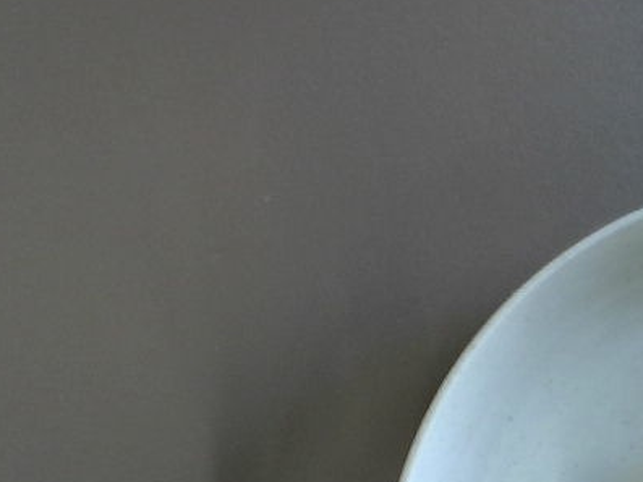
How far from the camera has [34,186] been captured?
0.188m

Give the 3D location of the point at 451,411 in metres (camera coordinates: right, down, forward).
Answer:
(0.029, 0.039, 0.172)

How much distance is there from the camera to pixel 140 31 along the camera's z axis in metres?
0.198

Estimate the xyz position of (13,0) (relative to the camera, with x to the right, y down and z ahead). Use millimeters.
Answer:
(-81, -63, 196)

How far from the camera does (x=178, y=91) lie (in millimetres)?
196

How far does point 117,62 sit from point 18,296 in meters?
0.066

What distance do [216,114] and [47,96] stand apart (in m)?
0.044

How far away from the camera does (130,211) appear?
7.46 inches

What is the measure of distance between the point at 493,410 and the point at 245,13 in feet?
0.392

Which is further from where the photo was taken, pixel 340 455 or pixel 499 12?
pixel 499 12

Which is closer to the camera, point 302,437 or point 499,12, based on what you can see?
point 302,437

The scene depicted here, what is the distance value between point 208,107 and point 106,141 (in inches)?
1.09

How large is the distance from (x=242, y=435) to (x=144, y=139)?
7.9cm

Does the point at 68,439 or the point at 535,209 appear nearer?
the point at 68,439

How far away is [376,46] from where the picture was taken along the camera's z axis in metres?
0.203

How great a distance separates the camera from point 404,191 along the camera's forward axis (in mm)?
197

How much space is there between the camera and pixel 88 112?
7.59 inches

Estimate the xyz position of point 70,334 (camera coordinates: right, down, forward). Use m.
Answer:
(-0.062, 0.023, 0.183)

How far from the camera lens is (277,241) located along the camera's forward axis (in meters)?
0.192

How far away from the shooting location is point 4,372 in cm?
17.9

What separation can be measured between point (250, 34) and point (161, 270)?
6.7 centimetres
